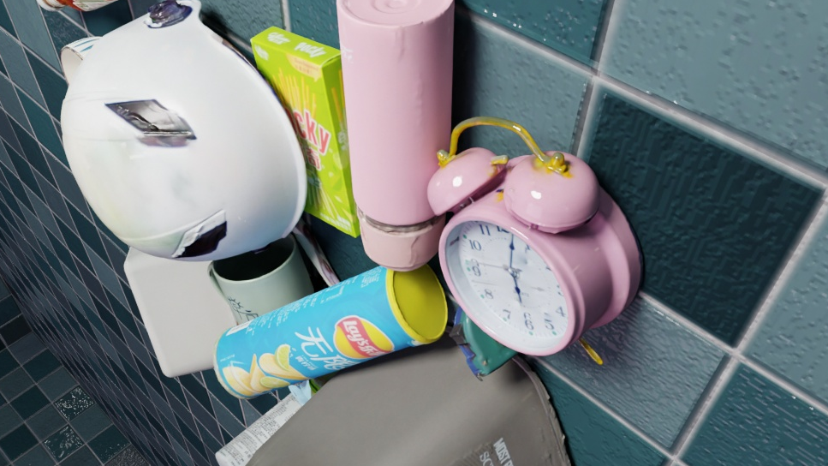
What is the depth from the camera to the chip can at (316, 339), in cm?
66.1
